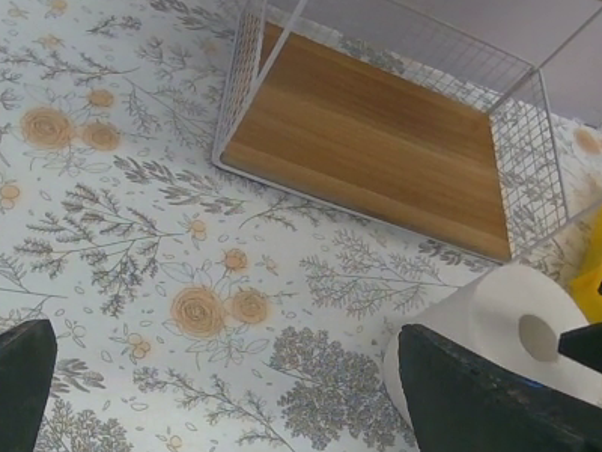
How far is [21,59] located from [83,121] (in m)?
0.073

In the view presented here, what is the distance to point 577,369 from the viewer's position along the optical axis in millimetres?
392

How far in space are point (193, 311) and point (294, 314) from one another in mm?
80

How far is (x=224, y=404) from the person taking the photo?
0.386 meters

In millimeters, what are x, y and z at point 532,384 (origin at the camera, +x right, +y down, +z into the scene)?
(40, 28, 106)

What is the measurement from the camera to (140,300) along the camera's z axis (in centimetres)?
39.6

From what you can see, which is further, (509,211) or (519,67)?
(519,67)

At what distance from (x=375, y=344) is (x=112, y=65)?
0.317 metres

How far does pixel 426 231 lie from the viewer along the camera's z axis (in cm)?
54.9

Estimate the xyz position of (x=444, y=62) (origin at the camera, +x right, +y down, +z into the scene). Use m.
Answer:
(0.157, -0.181, 0.692)

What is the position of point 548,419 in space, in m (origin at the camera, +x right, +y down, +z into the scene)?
(0.036, 0.028, 0.088)

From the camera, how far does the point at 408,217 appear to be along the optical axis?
542 mm

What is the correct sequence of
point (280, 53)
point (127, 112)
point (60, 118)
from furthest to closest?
point (280, 53) → point (127, 112) → point (60, 118)

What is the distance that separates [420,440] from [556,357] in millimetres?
295

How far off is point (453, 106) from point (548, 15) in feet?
0.470

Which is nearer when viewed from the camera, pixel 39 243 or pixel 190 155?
pixel 39 243

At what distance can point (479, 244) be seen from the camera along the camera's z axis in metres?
0.566

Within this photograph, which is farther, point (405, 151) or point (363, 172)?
point (405, 151)

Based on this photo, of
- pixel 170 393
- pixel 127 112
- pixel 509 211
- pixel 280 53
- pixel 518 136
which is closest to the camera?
pixel 170 393

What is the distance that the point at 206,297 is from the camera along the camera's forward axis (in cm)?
42.1

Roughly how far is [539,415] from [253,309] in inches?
13.89

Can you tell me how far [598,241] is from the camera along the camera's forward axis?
644 mm

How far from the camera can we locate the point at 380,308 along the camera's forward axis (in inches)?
19.26
